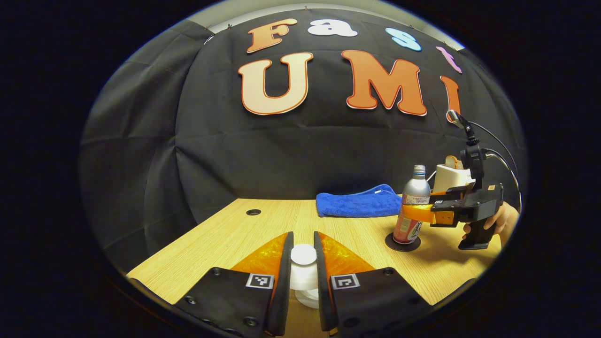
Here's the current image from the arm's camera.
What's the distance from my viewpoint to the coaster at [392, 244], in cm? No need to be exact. 27 centimetres.
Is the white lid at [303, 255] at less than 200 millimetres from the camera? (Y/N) Y.
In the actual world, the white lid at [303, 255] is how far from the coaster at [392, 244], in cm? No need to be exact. 31 centimetres.
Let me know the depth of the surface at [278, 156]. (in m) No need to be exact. 0.58 metres.
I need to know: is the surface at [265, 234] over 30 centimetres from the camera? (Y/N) Y.
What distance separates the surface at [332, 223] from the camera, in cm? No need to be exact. 43 centimetres.
